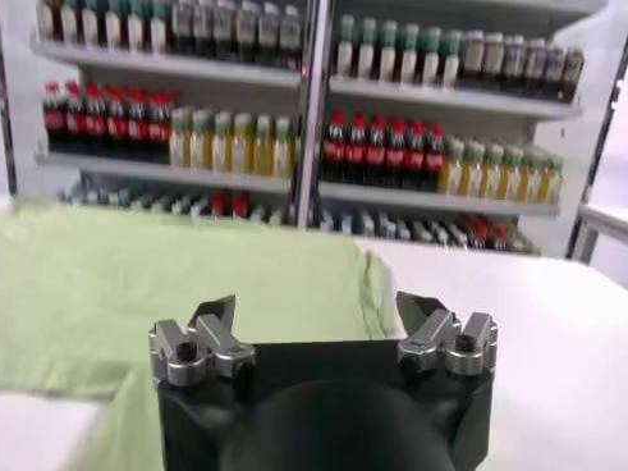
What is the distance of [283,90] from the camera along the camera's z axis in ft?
5.727

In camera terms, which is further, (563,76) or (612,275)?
(612,275)

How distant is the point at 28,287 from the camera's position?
0.440 metres

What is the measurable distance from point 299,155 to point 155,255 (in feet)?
2.936

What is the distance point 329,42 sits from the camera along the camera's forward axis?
1.307 m

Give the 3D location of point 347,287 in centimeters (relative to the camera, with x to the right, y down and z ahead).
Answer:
(4.1, 6.4, 52.0)

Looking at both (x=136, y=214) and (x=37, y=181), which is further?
(x=37, y=181)

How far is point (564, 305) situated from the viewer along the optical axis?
53.9 cm

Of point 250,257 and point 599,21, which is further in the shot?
point 599,21

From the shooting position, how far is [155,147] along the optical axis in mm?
1513

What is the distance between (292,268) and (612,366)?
36.8cm

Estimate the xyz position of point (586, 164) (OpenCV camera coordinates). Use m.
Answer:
(0.962, -0.250, 1.462)

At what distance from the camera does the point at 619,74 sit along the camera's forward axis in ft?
4.329

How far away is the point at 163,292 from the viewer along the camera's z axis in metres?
0.461

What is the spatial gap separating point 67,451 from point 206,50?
4.682 feet

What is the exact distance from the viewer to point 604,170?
211.4 cm

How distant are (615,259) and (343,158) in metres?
1.747

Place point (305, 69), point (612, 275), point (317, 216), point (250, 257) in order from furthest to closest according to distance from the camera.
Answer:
point (612, 275) → point (317, 216) → point (305, 69) → point (250, 257)

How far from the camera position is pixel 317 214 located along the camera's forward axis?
5.064 feet

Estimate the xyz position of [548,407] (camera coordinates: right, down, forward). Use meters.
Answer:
(0.193, 0.141, 0.339)

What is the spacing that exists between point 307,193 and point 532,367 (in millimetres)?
1071

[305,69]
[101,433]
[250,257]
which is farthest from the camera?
[305,69]

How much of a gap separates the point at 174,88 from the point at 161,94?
0.222 metres
